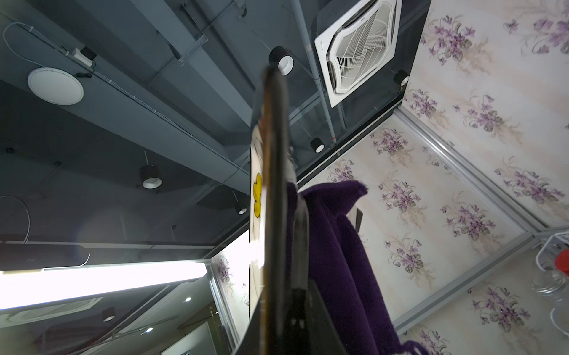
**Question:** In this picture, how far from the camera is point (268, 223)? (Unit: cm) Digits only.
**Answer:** 6.2

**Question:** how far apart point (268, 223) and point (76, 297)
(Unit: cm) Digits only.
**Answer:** 66.5

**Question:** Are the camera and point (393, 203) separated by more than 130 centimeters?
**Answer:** nope

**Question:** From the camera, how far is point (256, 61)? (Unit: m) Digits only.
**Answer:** 2.412

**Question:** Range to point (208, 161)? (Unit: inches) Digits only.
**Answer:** 97.8

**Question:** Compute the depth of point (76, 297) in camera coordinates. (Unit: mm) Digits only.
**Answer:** 456

